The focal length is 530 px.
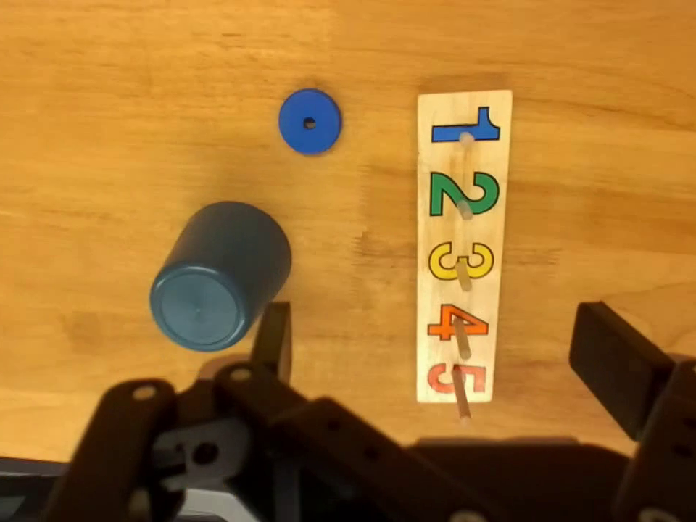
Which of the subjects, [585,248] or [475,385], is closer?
[585,248]

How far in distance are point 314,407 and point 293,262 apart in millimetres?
270

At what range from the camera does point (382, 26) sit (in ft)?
0.998

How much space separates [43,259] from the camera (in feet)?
1.235

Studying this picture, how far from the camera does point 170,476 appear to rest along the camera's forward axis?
10.9cm

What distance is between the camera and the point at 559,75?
1.011 ft

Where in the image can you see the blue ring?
(325, 135)

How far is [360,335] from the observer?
381 millimetres

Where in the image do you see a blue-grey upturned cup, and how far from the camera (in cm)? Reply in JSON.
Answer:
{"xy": [224, 269], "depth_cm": 28.2}

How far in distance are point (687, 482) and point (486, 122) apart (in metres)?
0.268

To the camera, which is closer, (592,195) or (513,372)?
(592,195)

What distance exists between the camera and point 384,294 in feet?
1.206

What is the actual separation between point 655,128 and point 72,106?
1.166 feet

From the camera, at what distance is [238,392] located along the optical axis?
0.107 meters

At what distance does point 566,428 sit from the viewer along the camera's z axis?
1.312 feet

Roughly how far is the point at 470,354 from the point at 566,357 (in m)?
0.067

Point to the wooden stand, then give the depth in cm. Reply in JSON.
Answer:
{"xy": [433, 232], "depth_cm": 34.6}

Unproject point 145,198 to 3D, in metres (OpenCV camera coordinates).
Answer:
(-0.135, -0.042, 0.353)

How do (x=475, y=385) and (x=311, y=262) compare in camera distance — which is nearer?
(x=311, y=262)

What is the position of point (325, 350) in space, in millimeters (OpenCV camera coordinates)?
(-17, 65, 387)
